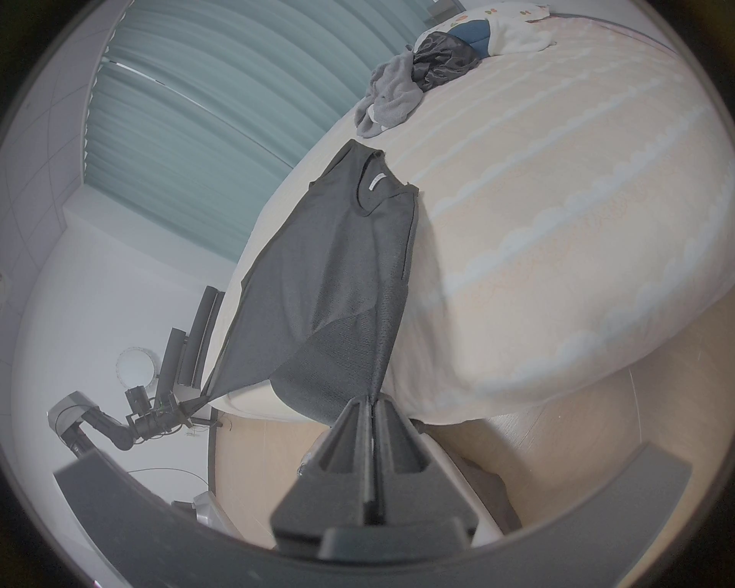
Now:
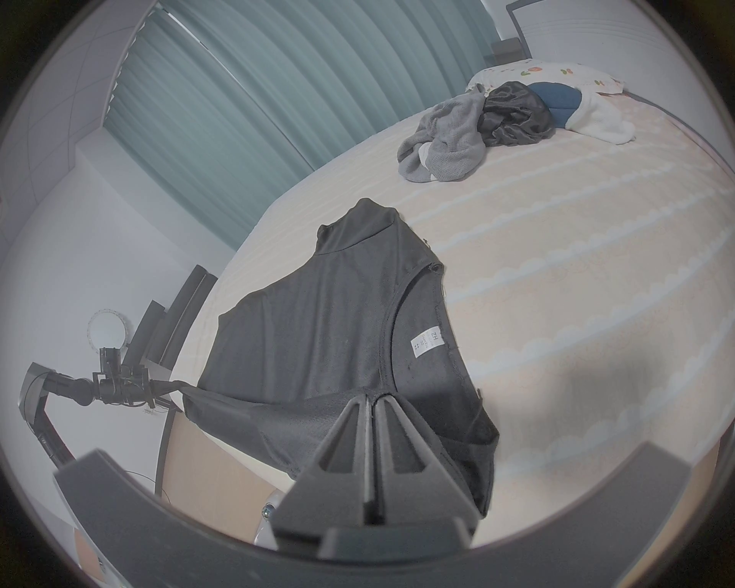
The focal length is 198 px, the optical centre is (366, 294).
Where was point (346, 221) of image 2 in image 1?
[322, 184]
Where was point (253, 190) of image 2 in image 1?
[242, 202]
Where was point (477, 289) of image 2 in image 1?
[417, 177]
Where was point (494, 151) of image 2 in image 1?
[430, 92]
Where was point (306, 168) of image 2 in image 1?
[285, 169]
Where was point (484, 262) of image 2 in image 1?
[421, 160]
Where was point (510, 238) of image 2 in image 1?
[439, 138]
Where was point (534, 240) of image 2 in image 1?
[457, 131]
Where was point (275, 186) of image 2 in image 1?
[262, 193]
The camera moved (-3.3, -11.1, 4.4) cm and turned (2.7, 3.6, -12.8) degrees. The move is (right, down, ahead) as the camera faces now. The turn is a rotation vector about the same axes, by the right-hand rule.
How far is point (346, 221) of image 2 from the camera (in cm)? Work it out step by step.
Same point in image 1: (322, 184)
Lens distortion: too large to triangulate
Depth ~ 38.9 cm
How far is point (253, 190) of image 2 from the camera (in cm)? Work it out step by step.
Same point in image 1: (242, 202)
Lens distortion: too large to triangulate
Depth ~ 163.8 cm
